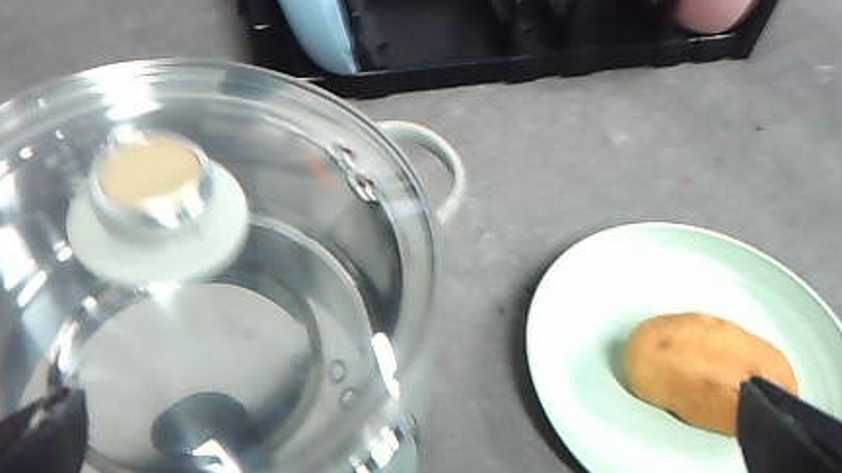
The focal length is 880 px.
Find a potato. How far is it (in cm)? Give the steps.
Pixel: (691, 361)
Edge pixels: (685, 419), (733, 323)
Apparent span = √((733 - 685)² + (419 - 323)²) = 107 px
Physical span ≈ 6.0 cm
Depth = focal length × physical span / apparent span = 880 × 6.0 / 107 = 49.3 cm
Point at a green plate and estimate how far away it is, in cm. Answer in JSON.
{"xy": [677, 472], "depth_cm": 49.5}
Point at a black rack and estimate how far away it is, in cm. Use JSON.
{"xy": [483, 24], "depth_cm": 72.0}
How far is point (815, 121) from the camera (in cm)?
69.6
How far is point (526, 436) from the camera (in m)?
0.50
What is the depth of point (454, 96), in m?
0.67
